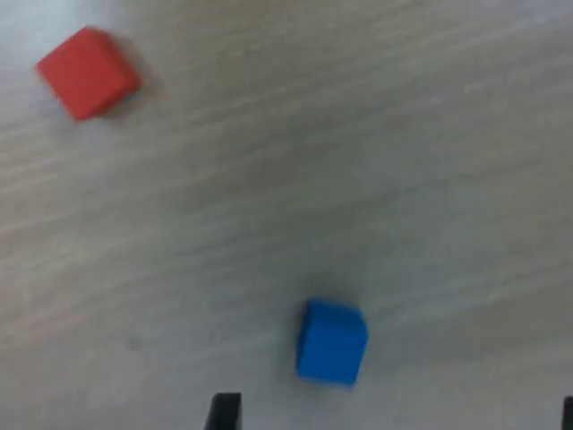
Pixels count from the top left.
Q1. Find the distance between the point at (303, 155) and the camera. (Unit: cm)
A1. 24.0 centimeters

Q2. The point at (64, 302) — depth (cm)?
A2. 25.5 centimeters

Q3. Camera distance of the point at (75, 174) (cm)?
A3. 24.1 centimeters

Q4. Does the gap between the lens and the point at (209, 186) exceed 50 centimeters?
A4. no

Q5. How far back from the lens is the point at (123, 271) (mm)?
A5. 252 millimeters

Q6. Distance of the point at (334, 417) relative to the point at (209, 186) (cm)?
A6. 12.9 centimeters

